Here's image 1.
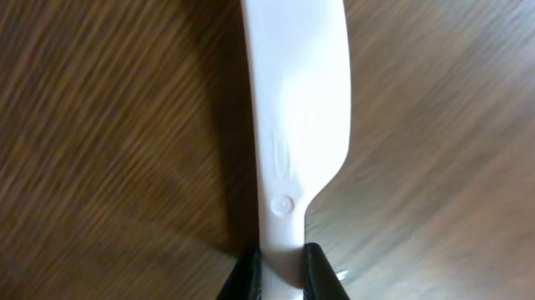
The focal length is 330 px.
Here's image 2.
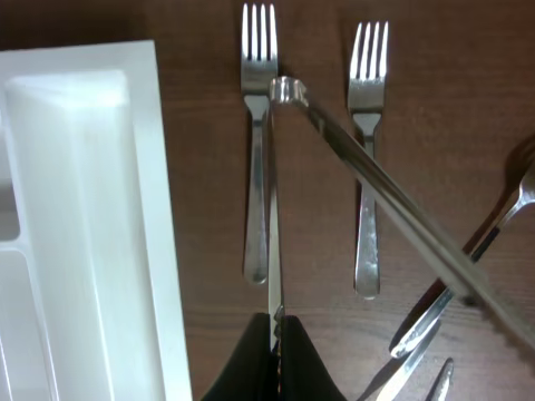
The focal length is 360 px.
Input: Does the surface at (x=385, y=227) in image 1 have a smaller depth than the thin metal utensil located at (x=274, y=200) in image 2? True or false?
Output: True
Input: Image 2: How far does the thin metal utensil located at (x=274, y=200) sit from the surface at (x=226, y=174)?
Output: About 40 mm
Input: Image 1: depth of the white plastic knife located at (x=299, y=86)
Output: About 71 mm
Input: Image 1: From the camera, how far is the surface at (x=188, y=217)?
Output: About 93 mm
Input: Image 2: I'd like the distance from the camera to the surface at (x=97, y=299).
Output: About 278 mm
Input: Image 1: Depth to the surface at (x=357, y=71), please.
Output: About 83 mm
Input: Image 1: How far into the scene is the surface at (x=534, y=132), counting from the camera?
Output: About 98 mm
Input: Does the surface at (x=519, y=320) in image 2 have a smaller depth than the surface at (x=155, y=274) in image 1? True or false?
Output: False
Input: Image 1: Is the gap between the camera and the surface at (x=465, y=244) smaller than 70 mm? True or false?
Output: False
